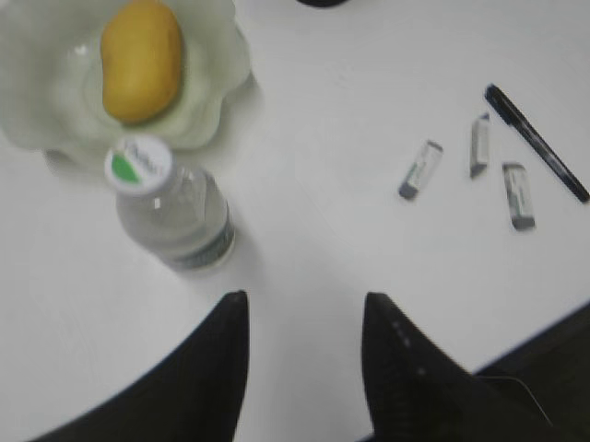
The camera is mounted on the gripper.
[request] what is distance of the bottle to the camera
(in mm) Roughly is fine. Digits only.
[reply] 246
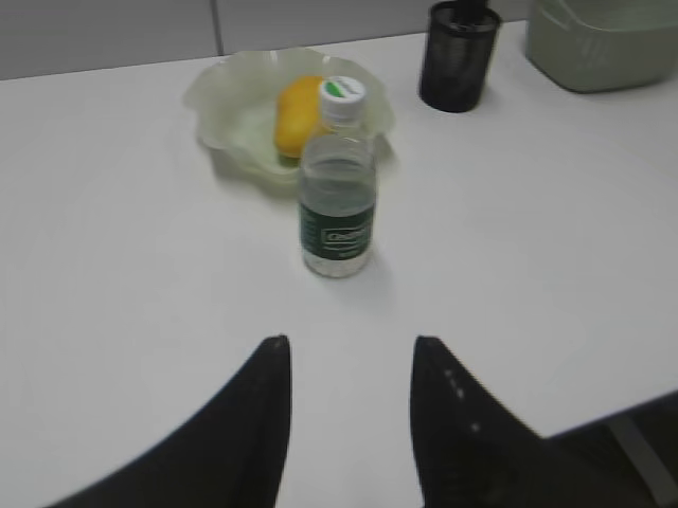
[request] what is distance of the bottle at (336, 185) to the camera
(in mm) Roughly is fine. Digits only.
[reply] 372
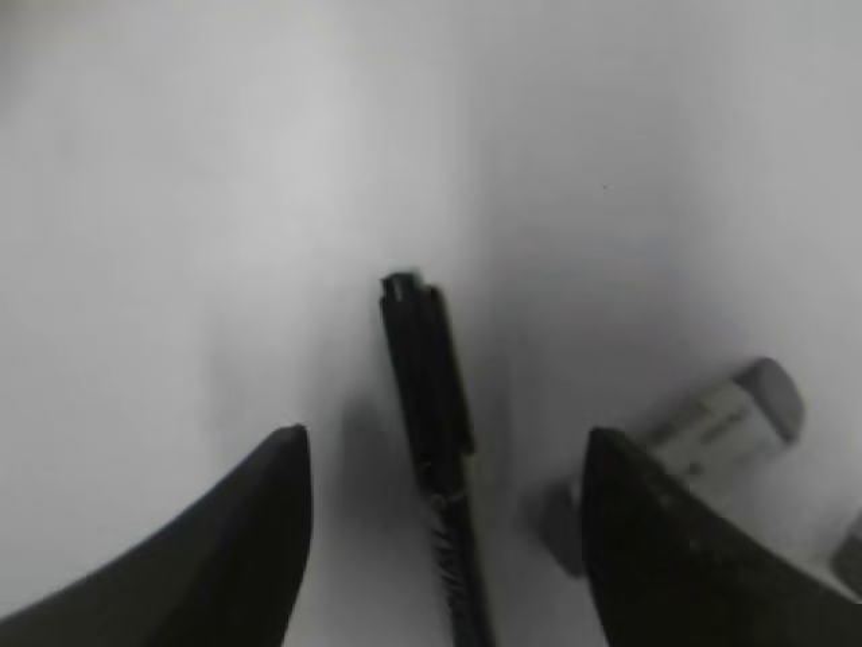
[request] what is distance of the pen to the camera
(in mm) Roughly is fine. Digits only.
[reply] 150
